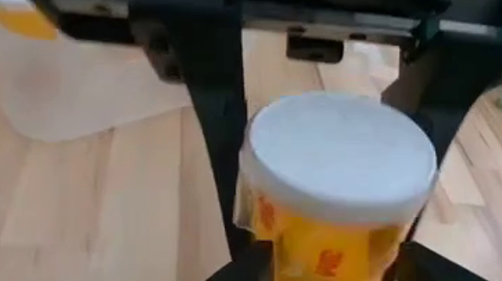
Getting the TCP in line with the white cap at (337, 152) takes zero centimetres to the left and three centimetres up.
